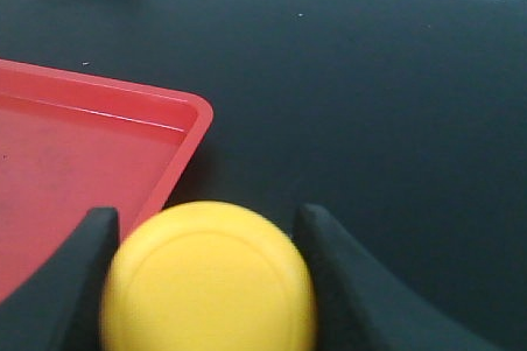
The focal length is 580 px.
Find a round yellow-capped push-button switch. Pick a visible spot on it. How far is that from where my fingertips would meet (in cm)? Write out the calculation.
Where the fingertips would meet: at (205, 249), depth ≈ 12.0 cm
Round yellow-capped push-button switch: at (208, 311), depth ≈ 8.4 cm
Ahead = object depth − fingertip depth = 8.4 − 12.0 = -3.6 cm
Right of the fingertips ≈ 0.0 cm
Down from the fingertips ≈ 0.0 cm
Straight-line distance = √(ahead² + right² + down²) = √((-3.6)² + 0.0² + 0.0²) = 3.6 cm
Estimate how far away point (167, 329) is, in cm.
7.4
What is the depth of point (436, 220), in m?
0.458
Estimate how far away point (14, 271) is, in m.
0.427
